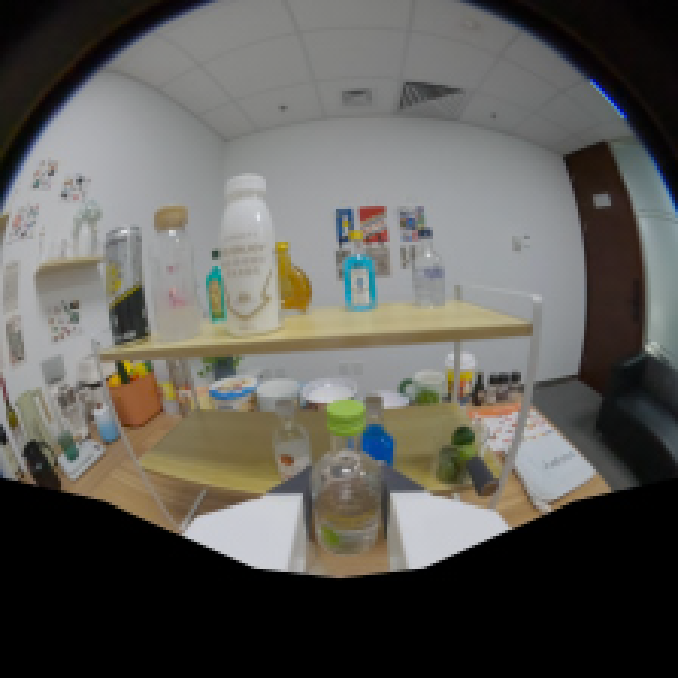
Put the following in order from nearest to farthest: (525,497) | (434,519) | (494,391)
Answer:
(434,519) → (525,497) → (494,391)

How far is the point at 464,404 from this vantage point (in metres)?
0.676

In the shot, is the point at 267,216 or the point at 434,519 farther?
the point at 267,216

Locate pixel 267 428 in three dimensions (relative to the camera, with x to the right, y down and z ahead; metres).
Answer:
(-0.109, 0.134, 0.381)

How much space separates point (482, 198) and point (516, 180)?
0.498 meters

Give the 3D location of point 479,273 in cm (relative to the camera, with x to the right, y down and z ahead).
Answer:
(113.7, -54.2, 187.9)

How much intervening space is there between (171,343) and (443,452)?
0.953 feet

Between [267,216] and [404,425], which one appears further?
[404,425]

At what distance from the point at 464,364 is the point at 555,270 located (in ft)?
7.165

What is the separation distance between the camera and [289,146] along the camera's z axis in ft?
5.718

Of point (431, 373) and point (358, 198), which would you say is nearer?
point (431, 373)

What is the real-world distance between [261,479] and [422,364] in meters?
1.994

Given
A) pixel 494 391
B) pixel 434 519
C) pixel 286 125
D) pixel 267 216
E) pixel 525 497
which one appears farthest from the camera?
pixel 286 125

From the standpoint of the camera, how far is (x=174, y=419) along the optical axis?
27.77 inches

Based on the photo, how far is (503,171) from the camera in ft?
5.306

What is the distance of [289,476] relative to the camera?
0.827ft

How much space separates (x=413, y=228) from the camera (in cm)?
184.5

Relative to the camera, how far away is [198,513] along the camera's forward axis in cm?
35.6

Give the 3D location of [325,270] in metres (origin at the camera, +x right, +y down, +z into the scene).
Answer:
(-0.105, -0.535, 1.973)

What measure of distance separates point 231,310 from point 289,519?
179 mm

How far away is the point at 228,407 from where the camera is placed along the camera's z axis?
2.093 ft

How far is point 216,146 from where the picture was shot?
63.52 inches

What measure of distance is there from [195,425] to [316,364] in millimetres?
1792
